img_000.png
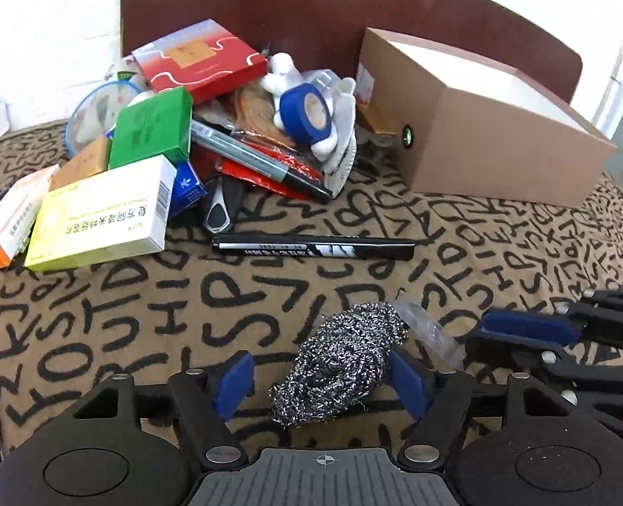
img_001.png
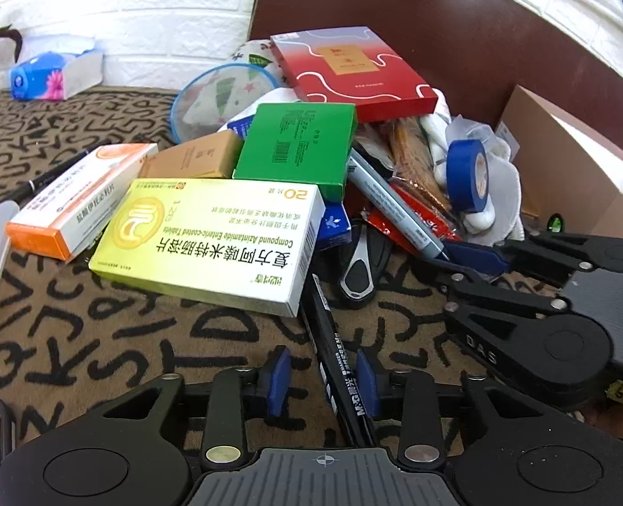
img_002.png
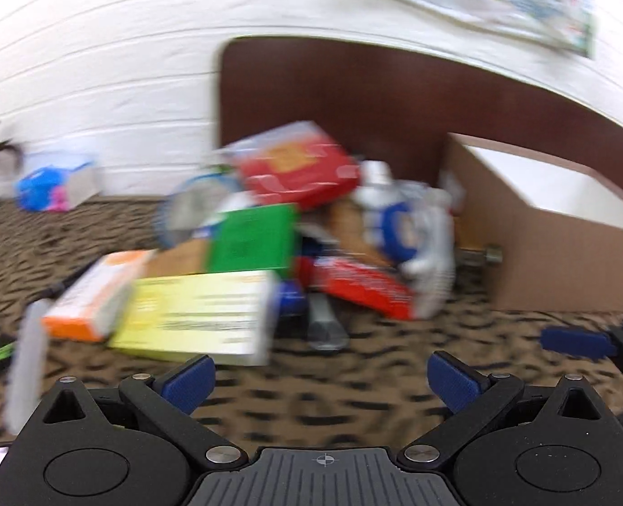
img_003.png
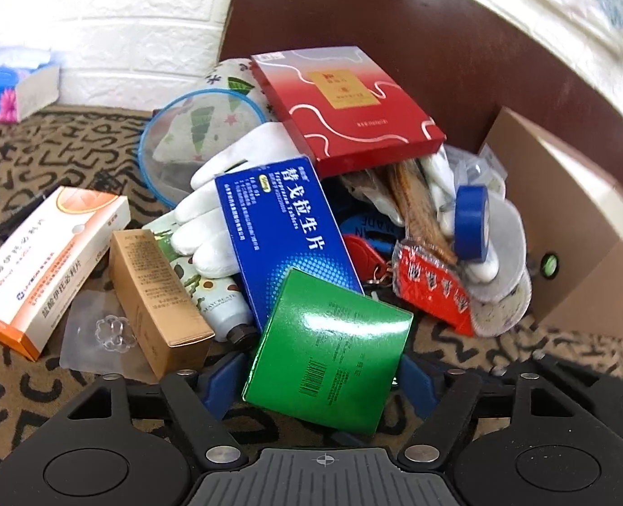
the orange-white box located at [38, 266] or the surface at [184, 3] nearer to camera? orange-white box located at [38, 266]
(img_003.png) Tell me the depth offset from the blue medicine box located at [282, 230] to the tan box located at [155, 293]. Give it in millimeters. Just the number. -31
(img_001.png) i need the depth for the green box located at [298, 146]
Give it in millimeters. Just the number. 180
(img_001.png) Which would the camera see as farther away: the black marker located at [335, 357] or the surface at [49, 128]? surface at [49, 128]
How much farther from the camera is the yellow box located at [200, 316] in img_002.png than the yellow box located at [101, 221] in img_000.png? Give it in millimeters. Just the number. 33
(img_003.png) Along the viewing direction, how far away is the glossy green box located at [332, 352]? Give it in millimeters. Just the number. 130
